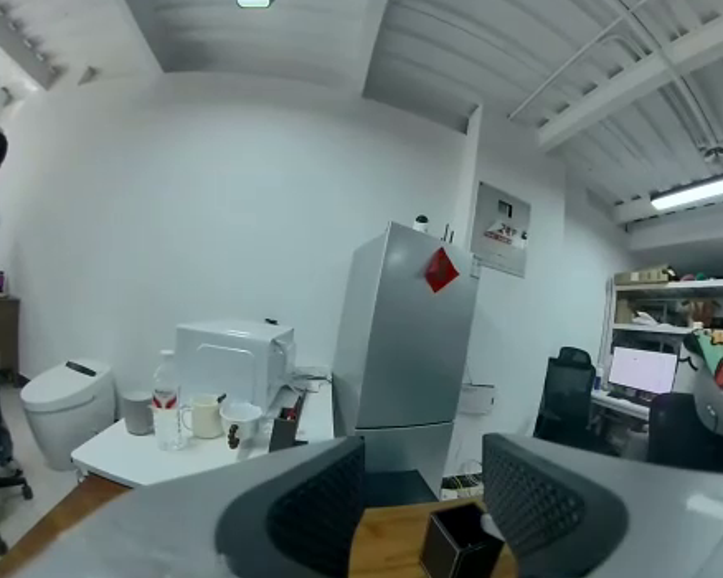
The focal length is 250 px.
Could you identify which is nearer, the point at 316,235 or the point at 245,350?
the point at 245,350

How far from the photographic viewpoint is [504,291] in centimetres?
141.9

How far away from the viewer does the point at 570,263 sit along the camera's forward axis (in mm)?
1732

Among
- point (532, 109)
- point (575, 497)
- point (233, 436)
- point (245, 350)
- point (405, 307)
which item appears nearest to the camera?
point (575, 497)

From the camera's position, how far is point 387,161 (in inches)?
63.51

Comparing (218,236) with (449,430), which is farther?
(218,236)

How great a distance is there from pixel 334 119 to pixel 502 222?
1.35m

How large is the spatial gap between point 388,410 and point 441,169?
5.283 feet

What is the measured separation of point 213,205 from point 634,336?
373.1 cm

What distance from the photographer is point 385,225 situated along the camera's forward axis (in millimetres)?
1574

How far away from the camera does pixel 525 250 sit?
4.785 ft

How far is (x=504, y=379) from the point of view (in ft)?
4.54

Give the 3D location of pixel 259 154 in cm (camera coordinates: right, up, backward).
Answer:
(-68.0, 86.7, -153.3)

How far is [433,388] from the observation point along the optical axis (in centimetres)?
99.1

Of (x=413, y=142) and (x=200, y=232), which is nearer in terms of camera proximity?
(x=200, y=232)

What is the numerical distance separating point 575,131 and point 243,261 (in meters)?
2.38

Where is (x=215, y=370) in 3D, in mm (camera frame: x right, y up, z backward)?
(-432, -227, -680)

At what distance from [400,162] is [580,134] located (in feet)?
4.96

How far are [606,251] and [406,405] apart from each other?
104.66 inches

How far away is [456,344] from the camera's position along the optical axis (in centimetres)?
102.8

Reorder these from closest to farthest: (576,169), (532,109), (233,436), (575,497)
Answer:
(575,497), (233,436), (532,109), (576,169)

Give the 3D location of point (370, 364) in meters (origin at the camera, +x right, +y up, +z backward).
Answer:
(0.029, -0.282, -0.916)

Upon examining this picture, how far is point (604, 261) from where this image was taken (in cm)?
180.6
